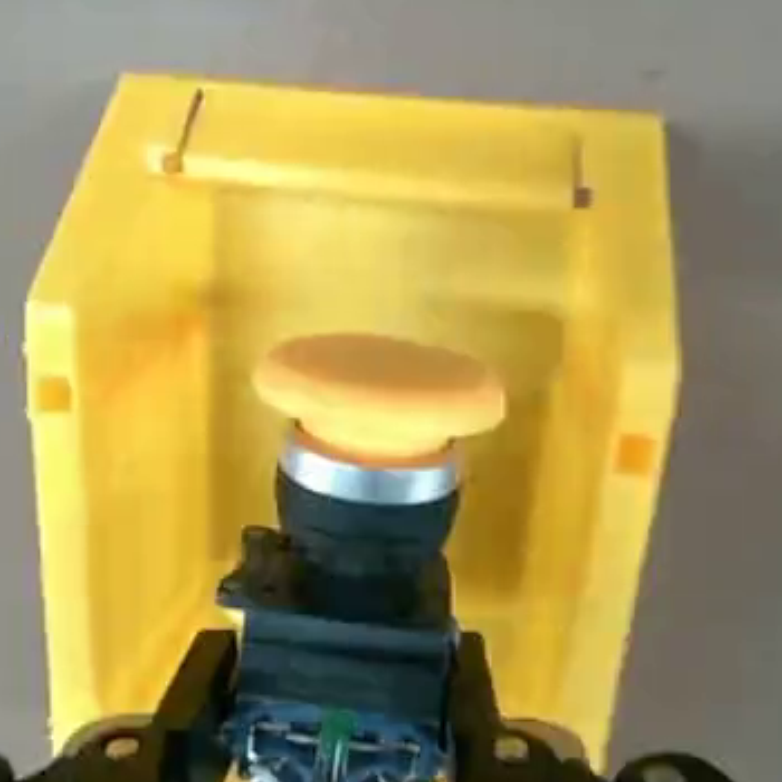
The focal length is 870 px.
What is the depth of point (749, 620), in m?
0.238
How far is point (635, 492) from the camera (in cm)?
15.2
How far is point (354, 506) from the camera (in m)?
0.123
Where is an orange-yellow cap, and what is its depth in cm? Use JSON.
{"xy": [374, 396], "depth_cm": 12.0}
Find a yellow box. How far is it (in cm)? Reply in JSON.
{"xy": [117, 427], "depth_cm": 17.1}
